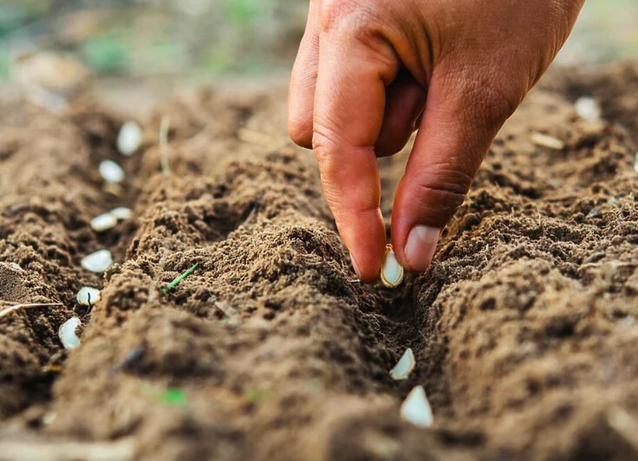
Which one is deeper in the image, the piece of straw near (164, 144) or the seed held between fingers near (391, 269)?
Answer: piece of straw
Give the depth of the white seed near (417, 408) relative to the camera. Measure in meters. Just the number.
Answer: 0.230
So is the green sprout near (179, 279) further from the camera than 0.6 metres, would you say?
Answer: no
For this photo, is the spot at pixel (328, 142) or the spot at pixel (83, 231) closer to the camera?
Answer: spot at pixel (328, 142)
